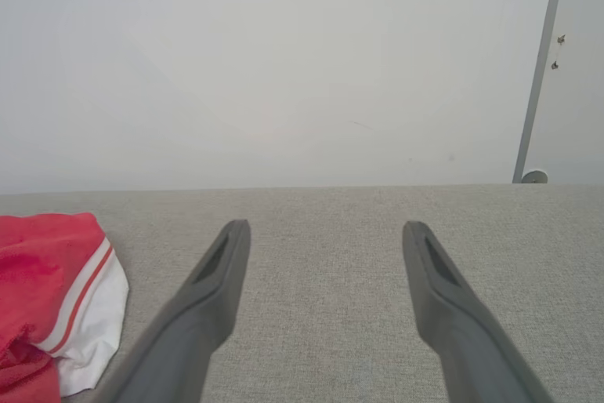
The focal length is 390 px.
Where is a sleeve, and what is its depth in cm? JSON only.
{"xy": [81, 342], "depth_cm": 25.1}
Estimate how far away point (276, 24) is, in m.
0.528
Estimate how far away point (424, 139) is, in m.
0.592
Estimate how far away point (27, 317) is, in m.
0.225
